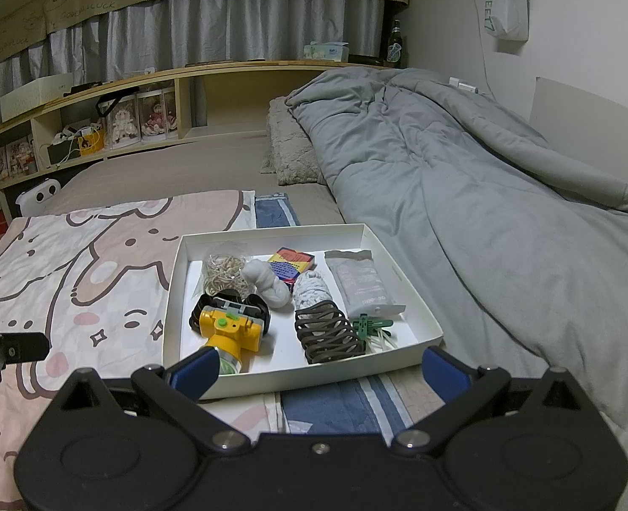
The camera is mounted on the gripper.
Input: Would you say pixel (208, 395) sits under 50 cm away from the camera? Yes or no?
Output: yes
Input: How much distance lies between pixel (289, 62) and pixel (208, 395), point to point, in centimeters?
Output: Looks like 112.8 cm.
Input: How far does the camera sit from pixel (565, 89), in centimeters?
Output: Approximately 55.0 cm.
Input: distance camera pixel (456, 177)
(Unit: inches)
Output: Approximately 18.7 in.
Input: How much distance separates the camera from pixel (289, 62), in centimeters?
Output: About 101.6 cm from the camera.
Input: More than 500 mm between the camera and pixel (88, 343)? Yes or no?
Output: no
